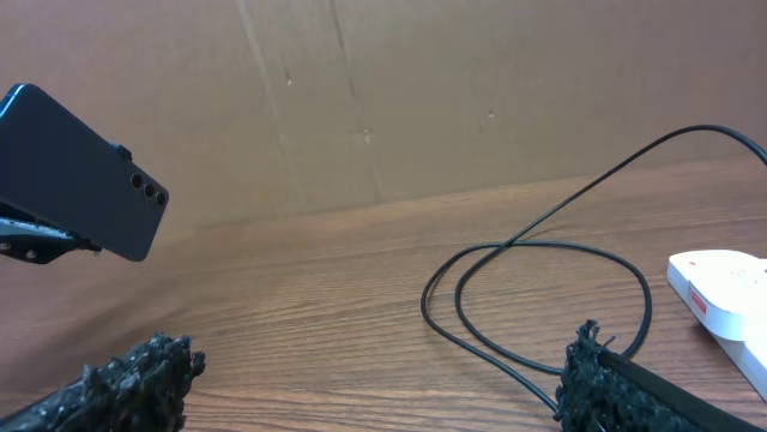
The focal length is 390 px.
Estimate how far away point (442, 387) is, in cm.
30.3
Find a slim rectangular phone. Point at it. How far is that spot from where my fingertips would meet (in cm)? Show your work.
Where the fingertips would meet: pixel (379, 357), depth ≈ 9.5 cm
Slim rectangular phone: pixel (76, 186), depth ≈ 28.8 cm
Forward = object depth − fingertip depth = 28.8 − 9.5 = 19.3 cm
Right of the fingertips ≈ -22.7 cm
Down from the fingertips ≈ -5.6 cm
Distance = √(forward² + right² + down²) = √(19.3² + (-22.7)² + (-5.6)²) = 30.3 cm
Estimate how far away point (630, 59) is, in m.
0.50
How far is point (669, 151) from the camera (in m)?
0.54
